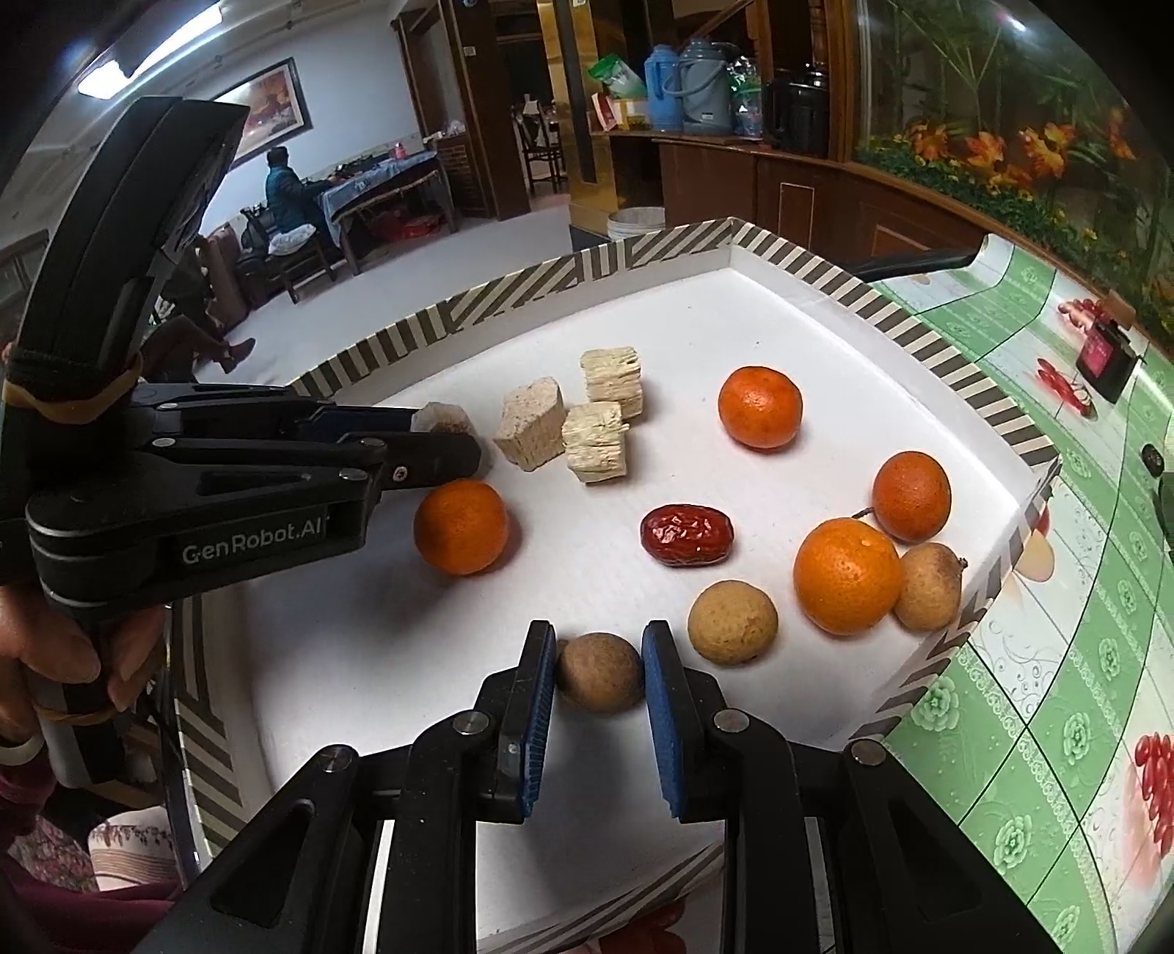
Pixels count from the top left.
Which side of the red date is the inner side, facing the orange seen at (461, 525), in the image, right or left? left
To grab the red date from the side while staying clear of the orange seen at (461, 525), approach from its right or left side, camera's view? right
If each object's y is its pixel distance from the top edge of the image, which is nearer zero, the brown longan or the orange seen at (461, 525)? the orange
With pixel rows counted downward from the top edge, which has the smaller row number, the brown longan or the orange seen at (461, 525)? the orange
